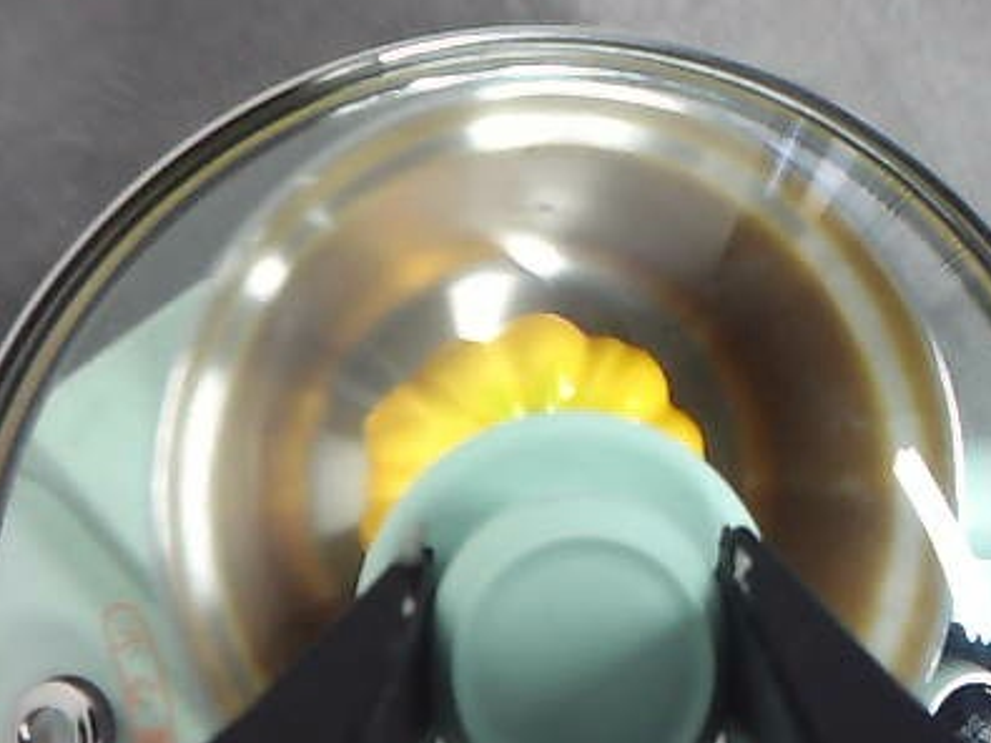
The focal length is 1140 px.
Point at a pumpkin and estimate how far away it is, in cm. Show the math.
Position in the image: (510, 387)
Edges: (364, 450), (663, 374)
Span in pixels = √((663 − 364)² + (450 − 374)²) = 309 px
Actual span ≈ 5.0 cm
Depth = focal length × actual span ÷ span in pixels = 1140 × 5.0 ÷ 309 = 18.4 cm
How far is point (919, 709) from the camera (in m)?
0.09
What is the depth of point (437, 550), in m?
0.12
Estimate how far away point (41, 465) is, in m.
0.15
